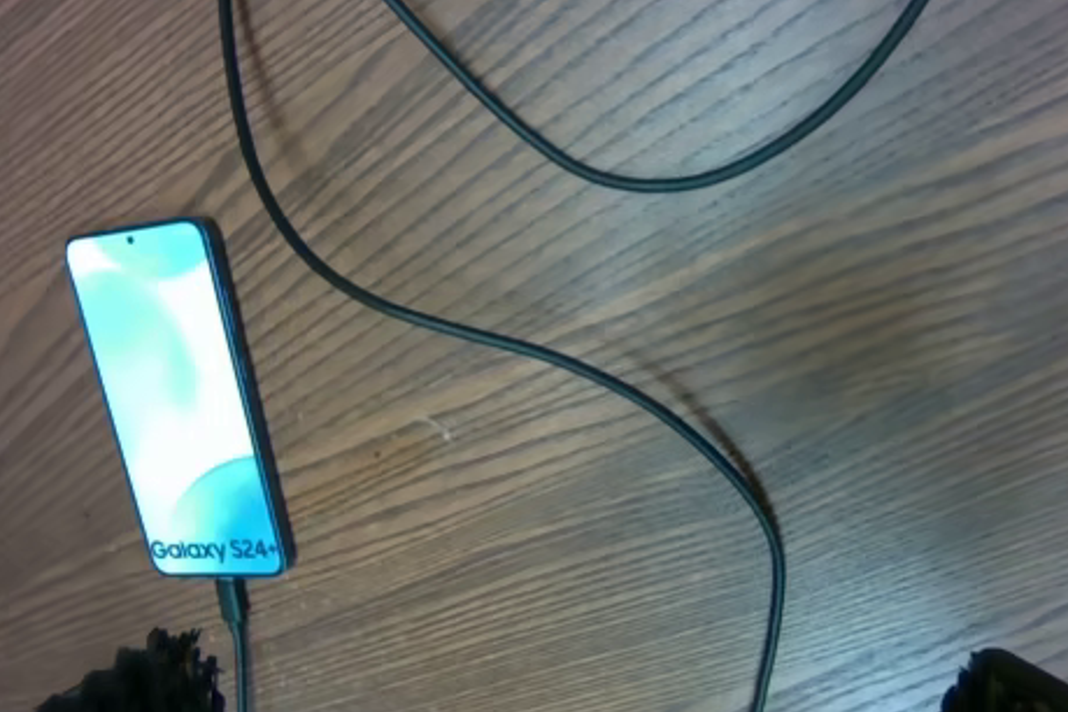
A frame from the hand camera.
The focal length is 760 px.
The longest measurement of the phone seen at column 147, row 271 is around 156 millimeters.
